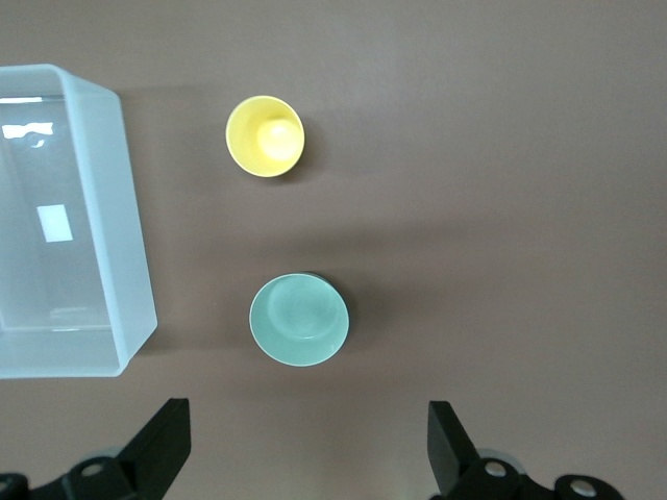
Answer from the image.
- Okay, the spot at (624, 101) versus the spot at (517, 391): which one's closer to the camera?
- The spot at (624, 101).
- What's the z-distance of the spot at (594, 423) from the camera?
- 55.5cm.
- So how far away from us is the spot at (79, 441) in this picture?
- 59.8cm.
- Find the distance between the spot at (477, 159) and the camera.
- 47.1cm.
